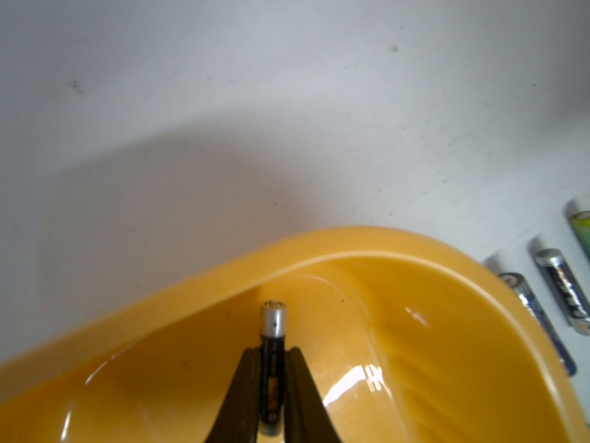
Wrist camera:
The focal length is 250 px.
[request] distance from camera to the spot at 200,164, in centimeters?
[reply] 10.7
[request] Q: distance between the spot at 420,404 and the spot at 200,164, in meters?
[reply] 0.135
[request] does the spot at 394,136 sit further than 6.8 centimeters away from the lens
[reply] Yes
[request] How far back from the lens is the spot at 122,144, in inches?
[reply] 4.0
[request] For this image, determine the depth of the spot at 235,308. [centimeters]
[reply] 10.6
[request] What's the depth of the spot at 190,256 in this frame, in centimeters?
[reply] 10.5
